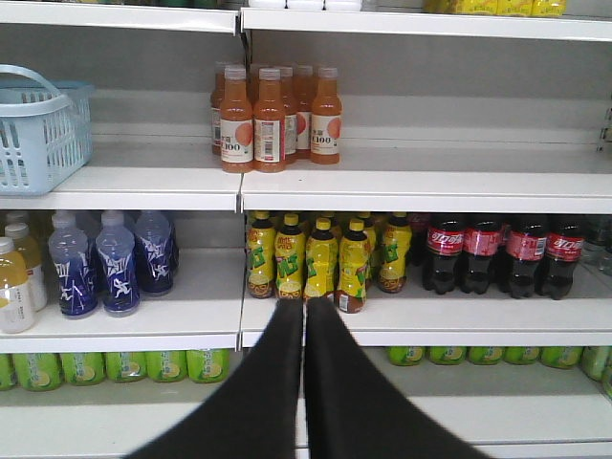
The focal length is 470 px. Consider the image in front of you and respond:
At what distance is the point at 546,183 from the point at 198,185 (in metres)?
0.674

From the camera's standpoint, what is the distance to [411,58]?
1099 mm

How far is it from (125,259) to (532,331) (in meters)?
0.842

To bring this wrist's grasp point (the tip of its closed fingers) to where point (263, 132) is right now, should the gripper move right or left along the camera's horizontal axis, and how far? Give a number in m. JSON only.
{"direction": "left", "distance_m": 0.077}

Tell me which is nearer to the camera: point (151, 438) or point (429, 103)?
point (151, 438)

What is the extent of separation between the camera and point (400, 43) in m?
1.085

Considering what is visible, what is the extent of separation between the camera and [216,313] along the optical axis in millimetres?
1007

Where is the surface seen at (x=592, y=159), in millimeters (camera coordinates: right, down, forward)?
(675, -127, 1114)

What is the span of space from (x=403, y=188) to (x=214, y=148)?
0.428 meters

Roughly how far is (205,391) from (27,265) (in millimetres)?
490

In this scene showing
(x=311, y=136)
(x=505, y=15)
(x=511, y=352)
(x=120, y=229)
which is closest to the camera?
(x=505, y=15)

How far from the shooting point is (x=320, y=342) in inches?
3.65

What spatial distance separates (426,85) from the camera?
3.692ft

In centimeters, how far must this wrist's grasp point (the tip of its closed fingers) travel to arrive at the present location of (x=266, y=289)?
93.9

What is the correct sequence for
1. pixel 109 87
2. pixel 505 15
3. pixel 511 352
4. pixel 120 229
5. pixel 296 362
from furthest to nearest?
pixel 511 352, pixel 109 87, pixel 120 229, pixel 505 15, pixel 296 362

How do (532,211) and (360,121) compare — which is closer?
(532,211)

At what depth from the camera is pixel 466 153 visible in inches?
44.67

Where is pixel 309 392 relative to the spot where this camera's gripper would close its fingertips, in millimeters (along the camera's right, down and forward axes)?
(1, 9, -17)

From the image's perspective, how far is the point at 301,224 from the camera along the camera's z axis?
0.991 meters

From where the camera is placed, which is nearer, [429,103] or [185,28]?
[185,28]

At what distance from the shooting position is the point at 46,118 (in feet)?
2.457

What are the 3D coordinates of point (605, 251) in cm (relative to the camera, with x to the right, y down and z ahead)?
(77.5, 9.9, 122.2)

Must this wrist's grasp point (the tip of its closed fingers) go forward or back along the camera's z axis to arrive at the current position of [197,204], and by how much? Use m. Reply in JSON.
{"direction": "forward", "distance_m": 0.712}

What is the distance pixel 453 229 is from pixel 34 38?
0.999 metres

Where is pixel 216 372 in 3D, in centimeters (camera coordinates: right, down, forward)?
(-21.0, 38.5, 115.2)

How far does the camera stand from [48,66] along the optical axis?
1.058 meters

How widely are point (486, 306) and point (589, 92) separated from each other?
0.580 meters
